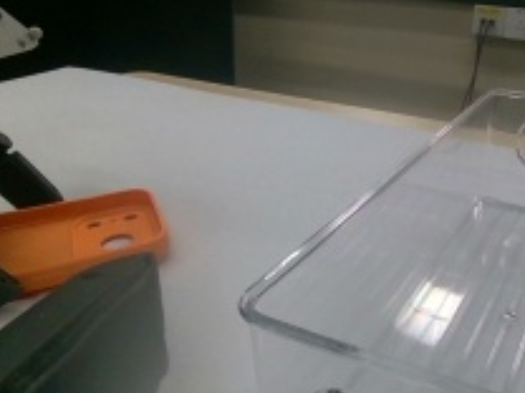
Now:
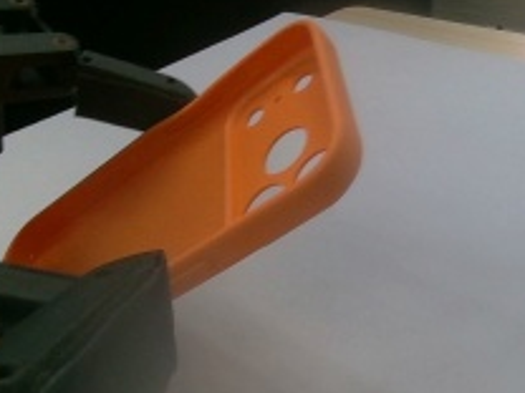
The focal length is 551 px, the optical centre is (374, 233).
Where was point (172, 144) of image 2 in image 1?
moved
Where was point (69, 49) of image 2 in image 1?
moved
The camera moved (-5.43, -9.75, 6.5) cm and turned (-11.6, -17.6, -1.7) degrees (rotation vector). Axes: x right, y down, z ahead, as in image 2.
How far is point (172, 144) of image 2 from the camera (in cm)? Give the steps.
Same point in image 1: it moved, so can't triangulate
Depth ≈ 19.7 cm
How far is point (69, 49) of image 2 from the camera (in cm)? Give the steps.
Same point in image 1: it moved, so can't triangulate
Depth ≈ 17.7 cm
